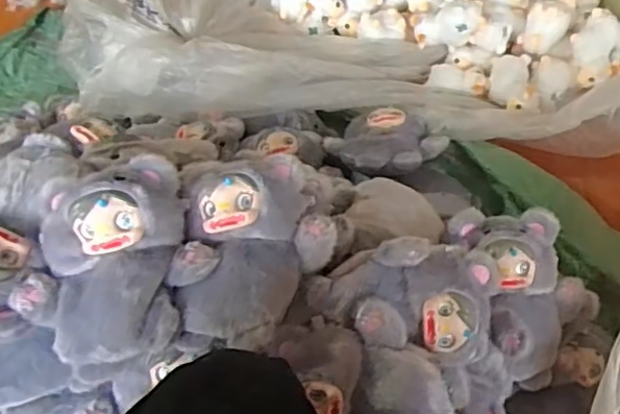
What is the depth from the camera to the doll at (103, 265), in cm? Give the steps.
Opposite edges: (106, 167), (105, 376)
Real span across the line of sight ~ 18.6 cm
Span in pixels = sqrt((106 - 105)**2 + (376 - 167)**2) = 209 px
Focal length ~ 610 px
Distance from the camera = focal length * real span / span in pixels = 610 * 18.6 / 209 = 54.3 cm
